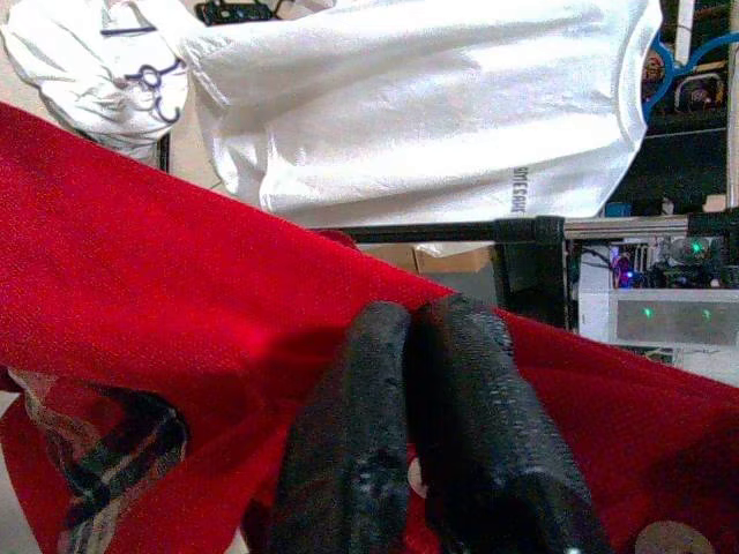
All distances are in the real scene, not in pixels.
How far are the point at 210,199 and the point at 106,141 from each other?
2.781 ft

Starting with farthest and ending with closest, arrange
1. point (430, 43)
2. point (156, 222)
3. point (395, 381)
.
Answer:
point (430, 43), point (156, 222), point (395, 381)

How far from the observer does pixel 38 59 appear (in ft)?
2.377

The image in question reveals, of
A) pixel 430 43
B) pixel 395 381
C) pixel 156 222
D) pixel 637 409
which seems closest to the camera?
pixel 395 381

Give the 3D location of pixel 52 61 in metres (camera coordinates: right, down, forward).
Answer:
(-0.508, -0.334, 0.734)

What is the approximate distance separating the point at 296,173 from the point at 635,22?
43.7 cm

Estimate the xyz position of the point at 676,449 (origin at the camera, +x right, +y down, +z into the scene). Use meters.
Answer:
(0.059, 0.034, 0.088)

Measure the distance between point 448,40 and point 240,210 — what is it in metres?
0.462

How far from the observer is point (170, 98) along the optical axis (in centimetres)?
92.1

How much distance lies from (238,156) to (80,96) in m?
0.320

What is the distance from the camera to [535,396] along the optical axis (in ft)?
0.205

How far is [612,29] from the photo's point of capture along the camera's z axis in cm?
45.9

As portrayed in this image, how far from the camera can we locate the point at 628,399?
0.089 metres

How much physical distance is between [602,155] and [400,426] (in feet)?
1.950

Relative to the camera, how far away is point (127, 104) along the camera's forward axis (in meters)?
0.837

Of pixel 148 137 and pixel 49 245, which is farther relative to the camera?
pixel 148 137

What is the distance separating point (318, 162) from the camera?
64.9cm

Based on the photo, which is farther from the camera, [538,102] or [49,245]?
[538,102]

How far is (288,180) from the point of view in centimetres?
66.9

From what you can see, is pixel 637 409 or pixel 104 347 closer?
pixel 637 409

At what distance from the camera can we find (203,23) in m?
1.030

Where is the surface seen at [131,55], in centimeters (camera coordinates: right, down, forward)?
(-44.2, -39.6, 84.8)
